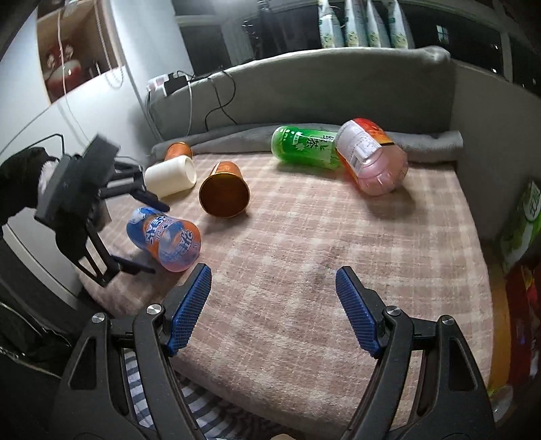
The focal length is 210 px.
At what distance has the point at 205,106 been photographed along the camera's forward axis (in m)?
0.47

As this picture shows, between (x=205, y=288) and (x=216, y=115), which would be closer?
(x=205, y=288)

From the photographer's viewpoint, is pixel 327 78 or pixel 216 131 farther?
pixel 216 131

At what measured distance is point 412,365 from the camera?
0.11 m

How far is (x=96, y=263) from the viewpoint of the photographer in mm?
302

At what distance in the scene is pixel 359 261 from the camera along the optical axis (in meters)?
0.20

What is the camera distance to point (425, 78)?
0.23 m

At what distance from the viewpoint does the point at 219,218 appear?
0.31m

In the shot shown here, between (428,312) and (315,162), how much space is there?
274mm

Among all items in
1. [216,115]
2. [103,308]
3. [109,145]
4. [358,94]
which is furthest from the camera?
[216,115]

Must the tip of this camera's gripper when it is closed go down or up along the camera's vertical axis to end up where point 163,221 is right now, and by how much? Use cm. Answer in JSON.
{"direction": "up", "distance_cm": 2.7}

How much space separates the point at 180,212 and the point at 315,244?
251 mm

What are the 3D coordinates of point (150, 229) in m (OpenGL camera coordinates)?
(-0.149, -0.018, -0.226)

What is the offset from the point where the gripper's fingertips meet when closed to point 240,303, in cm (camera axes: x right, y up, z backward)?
(-3.3, -5.4, -6.8)

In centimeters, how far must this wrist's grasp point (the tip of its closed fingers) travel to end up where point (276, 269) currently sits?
9.3

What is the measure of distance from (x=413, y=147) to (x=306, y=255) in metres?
0.26

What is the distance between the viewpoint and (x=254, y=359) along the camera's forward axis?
0.15 m

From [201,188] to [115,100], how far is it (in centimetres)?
58.1

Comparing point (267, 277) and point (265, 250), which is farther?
point (265, 250)

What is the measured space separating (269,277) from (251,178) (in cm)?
21.4

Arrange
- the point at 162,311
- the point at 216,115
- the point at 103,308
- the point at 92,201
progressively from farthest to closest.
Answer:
the point at 216,115, the point at 103,308, the point at 92,201, the point at 162,311

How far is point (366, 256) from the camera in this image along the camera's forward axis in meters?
0.20

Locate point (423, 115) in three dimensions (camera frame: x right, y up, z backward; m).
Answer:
(0.284, 0.186, -0.282)

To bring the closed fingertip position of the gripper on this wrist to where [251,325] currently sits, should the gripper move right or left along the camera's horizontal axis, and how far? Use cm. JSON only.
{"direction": "left", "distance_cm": 2.0}

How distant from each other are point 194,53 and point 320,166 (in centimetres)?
100.0

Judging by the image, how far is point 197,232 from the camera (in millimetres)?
257

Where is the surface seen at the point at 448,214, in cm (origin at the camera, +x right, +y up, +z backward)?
(23.3, -0.1, -20.1)
